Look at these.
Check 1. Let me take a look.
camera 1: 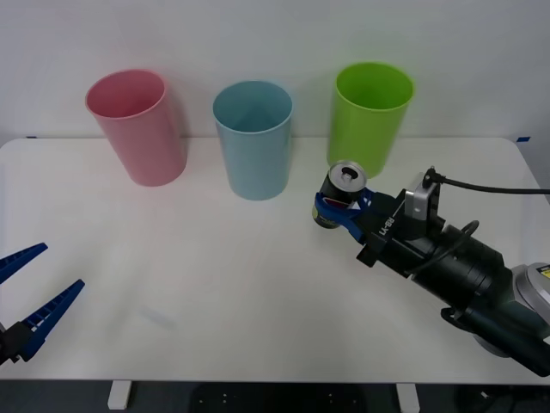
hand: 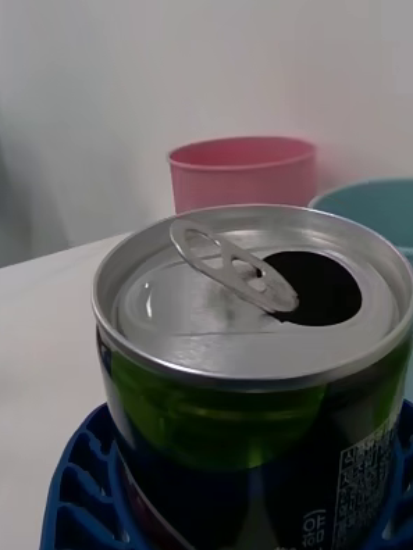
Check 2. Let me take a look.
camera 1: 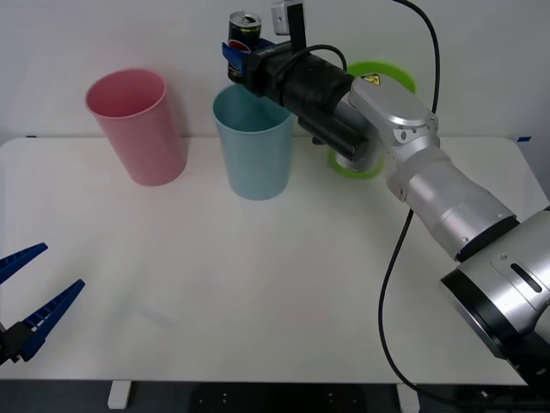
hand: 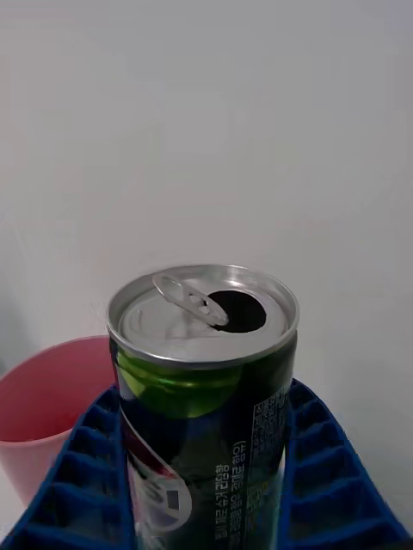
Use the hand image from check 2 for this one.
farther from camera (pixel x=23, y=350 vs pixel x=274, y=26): pixel x=23, y=350
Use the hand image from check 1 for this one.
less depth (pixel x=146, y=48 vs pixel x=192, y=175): pixel x=192, y=175
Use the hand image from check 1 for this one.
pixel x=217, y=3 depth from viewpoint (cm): 70.9
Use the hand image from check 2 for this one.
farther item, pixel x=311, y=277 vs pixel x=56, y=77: pixel x=56, y=77
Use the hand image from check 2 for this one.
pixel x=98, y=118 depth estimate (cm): 32.9
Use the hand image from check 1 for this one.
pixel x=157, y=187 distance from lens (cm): 100.8
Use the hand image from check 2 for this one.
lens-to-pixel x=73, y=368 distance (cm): 42.6
